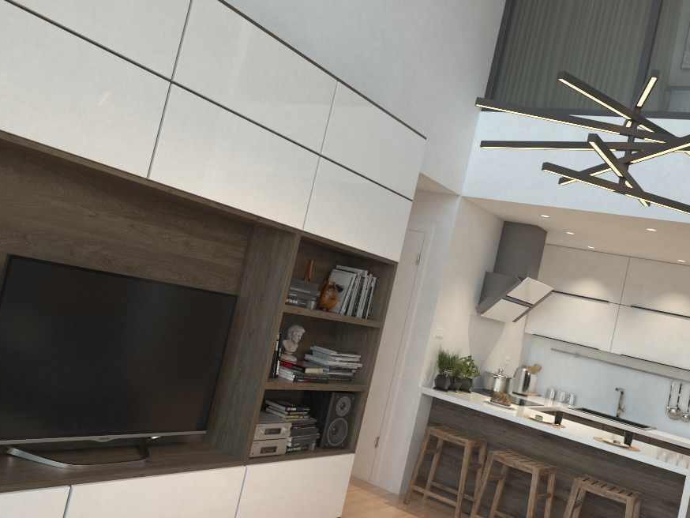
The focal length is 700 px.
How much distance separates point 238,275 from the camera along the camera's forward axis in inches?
143

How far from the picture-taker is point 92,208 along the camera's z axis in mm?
2863

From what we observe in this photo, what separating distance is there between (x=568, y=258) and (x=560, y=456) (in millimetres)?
2615

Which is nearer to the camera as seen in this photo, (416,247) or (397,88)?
(397,88)

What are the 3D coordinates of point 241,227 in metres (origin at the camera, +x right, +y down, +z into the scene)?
(-0.53, -0.16, 3.60)

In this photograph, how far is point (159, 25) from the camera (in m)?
2.59

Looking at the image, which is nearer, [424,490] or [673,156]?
[673,156]

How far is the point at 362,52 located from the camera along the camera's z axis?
4228 mm

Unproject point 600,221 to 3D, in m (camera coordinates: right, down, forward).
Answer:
(1.93, -0.28, 5.34)

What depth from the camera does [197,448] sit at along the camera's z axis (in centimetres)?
344

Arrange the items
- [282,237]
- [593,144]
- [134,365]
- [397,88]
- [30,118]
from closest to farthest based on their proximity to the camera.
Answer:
[593,144] → [30,118] → [134,365] → [282,237] → [397,88]

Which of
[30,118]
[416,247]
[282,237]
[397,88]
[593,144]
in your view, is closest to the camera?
[593,144]

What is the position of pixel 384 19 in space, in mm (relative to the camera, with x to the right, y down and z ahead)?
(243, -1493, 4354)

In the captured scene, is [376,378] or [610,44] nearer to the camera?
[610,44]

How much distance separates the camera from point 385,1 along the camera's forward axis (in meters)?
4.34

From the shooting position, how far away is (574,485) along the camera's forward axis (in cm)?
460

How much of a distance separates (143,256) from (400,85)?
228 centimetres

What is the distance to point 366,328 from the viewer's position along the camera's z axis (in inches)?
171

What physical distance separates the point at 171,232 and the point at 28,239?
0.70 metres

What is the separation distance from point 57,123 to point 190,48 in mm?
655

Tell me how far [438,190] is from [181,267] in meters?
2.82

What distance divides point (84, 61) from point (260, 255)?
4.79 ft

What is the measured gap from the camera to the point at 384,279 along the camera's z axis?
4.32 m
